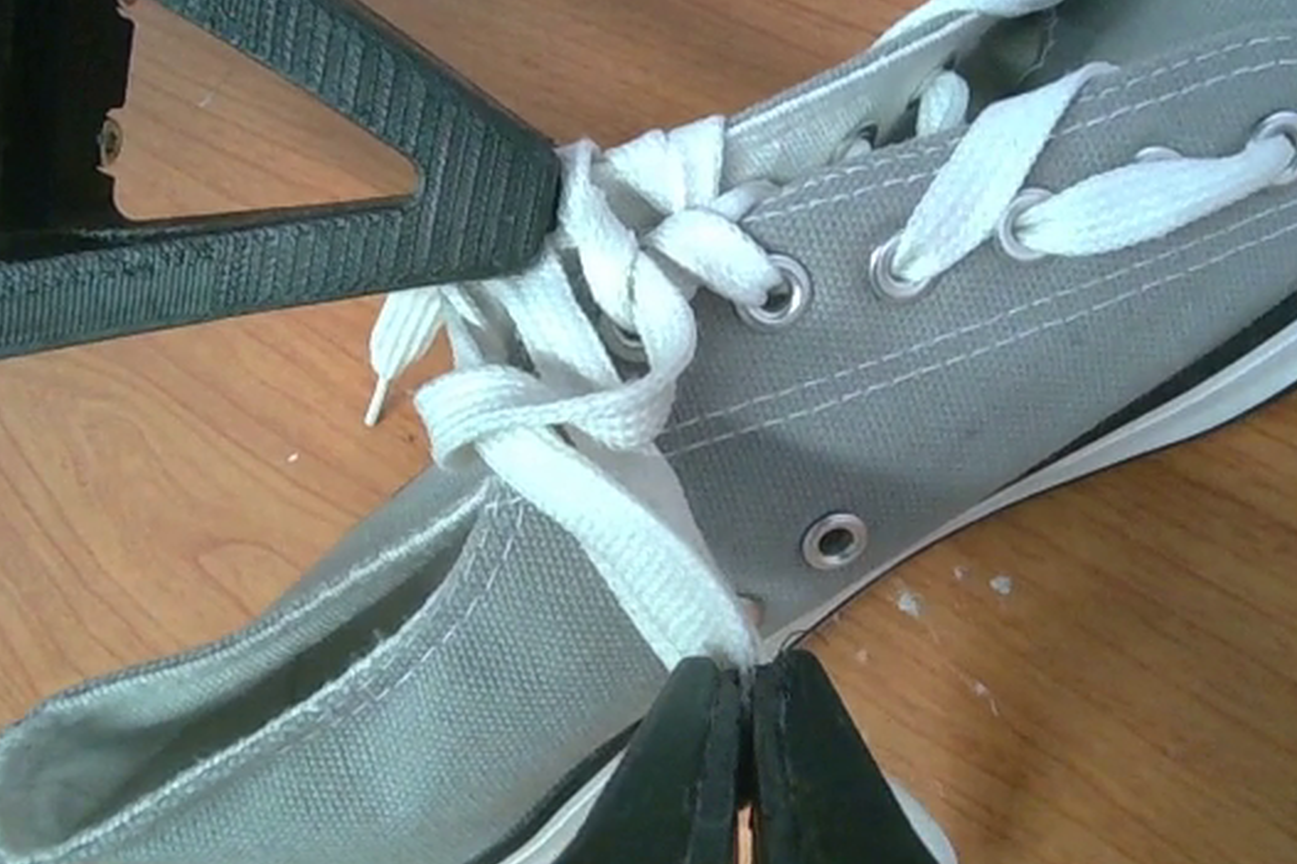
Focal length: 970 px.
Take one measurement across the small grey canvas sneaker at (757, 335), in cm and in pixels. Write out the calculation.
Actual size ≈ 6.8 cm
Edge pixels: (636, 140), (897, 560)
Size in pixels = √((897 - 636)² + (560 - 140)²) = 494 px
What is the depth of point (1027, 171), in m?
0.112
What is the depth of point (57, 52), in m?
0.112
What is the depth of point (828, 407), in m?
0.117
